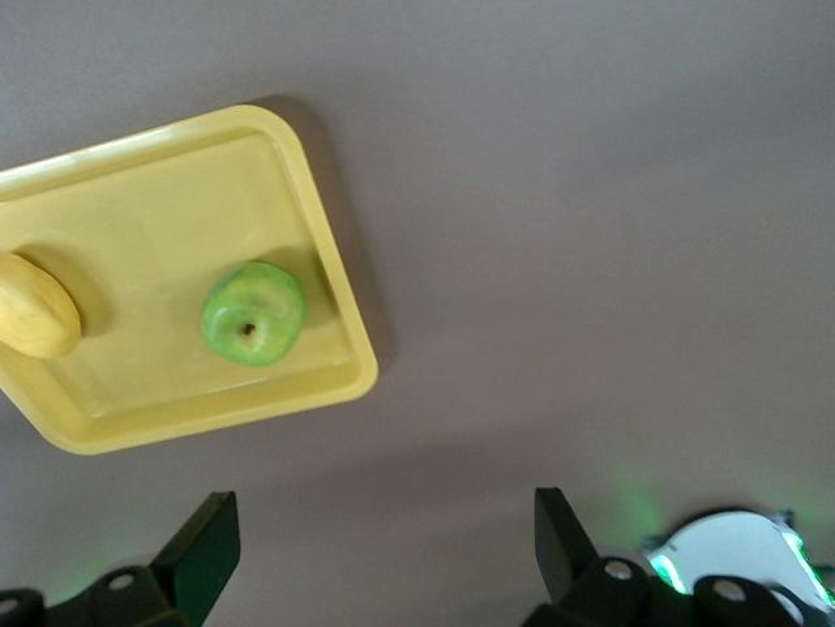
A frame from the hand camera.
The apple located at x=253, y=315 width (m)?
Approximately 0.072 meters
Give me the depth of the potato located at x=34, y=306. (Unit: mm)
Approximately 396 millimeters
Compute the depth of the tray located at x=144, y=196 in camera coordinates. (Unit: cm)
Approximately 38.9 centimeters
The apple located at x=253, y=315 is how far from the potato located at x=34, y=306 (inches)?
Approximately 7.3 inches
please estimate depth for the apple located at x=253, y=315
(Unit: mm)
Approximately 372 millimeters
